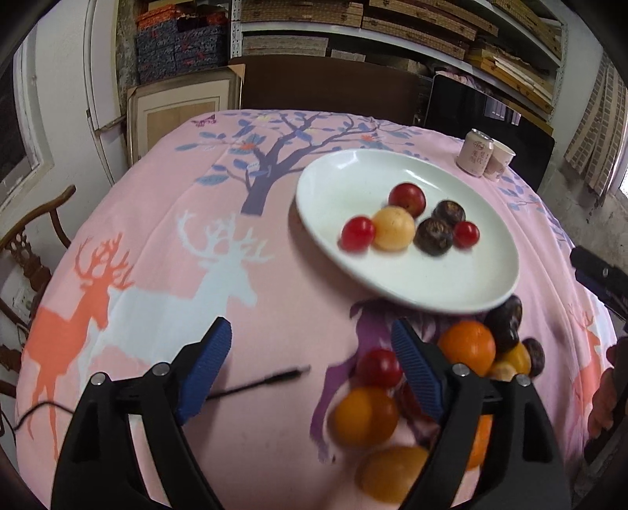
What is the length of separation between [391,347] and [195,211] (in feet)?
0.74

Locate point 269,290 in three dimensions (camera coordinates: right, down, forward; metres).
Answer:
(-0.032, 0.025, 0.186)

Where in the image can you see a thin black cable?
(259, 383)

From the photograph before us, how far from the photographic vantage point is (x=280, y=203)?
0.843 ft

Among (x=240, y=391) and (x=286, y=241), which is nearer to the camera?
(x=240, y=391)

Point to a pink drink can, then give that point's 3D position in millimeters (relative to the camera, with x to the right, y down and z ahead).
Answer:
(474, 152), at (326, -210, 364)

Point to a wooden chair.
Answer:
(28, 251)

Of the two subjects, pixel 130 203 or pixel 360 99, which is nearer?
pixel 130 203

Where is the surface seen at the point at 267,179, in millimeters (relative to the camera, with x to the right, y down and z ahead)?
(-53, -98, 287)

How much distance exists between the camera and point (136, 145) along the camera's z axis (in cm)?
93.0

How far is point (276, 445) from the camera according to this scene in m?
0.11

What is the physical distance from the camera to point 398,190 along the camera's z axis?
231 mm

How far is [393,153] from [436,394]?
0.32 meters

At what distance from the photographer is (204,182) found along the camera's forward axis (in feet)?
0.90

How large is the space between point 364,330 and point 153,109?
132.5cm

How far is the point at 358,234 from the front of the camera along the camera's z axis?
0.19 meters

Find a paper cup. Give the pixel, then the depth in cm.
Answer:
(500, 158), 35.9 cm

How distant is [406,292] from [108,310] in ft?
0.81

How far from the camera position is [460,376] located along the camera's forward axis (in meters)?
0.07

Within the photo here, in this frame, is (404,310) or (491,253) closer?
(404,310)

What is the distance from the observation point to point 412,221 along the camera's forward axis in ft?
0.68

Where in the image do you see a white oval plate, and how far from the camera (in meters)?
(333, 188), 0.266 meters
